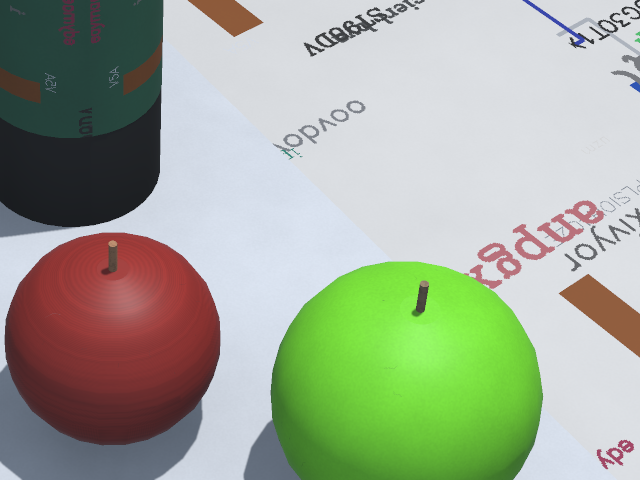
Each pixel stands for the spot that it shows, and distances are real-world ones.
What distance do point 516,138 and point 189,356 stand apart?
0.192m

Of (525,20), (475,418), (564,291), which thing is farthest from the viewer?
(525,20)

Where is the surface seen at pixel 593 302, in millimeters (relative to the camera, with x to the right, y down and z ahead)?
(91, 21, 612)

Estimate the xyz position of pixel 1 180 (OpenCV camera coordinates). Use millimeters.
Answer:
(-106, -20, 615)

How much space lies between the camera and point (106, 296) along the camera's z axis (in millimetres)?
518

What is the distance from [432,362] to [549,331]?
0.379ft

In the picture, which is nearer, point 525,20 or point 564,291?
point 564,291

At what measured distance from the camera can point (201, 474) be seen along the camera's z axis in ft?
1.799

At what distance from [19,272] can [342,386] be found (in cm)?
15.0

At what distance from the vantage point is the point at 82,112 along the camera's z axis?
583mm

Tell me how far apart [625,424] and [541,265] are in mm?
71

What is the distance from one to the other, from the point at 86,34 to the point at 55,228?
0.083 meters

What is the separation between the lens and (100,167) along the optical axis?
602 millimetres

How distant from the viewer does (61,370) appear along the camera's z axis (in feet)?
1.695

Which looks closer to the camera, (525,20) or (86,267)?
(86,267)

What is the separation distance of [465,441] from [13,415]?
0.147 m

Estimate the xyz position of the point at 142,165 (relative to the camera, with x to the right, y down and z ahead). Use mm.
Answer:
(-59, -25, 616)

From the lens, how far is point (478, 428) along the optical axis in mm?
496

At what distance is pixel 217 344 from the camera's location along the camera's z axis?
54.0cm

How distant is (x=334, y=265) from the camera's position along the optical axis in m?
0.614

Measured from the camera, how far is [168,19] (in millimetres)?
701

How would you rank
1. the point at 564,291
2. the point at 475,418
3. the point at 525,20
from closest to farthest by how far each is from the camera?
the point at 475,418, the point at 564,291, the point at 525,20

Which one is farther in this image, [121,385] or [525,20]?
[525,20]
